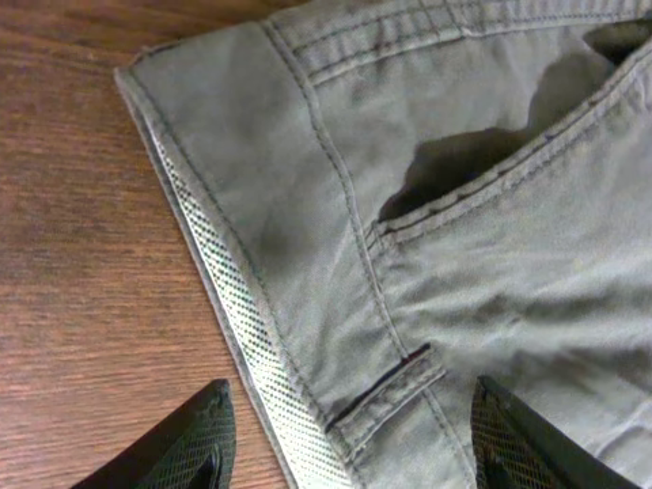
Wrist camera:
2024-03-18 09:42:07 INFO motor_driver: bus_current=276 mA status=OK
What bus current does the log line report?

The log line reports a bus current of 276 mA.

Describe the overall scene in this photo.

A grey-green garment with visible seams and a pocket opening lies on a brown wooden surface. A strip of pale mesh fabric shows along its left edge. Two dark gripper fingertips reach in from the bottom of the view.

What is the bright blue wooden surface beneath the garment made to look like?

The wooden surface isn't bright blue; it is brown with a visible grain.

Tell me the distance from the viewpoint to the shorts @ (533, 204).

Approximately 5.7 inches.

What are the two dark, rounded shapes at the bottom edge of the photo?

They appear to be the fingertips of the gripper.

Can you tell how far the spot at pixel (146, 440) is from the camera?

Approximately 2.7 inches.

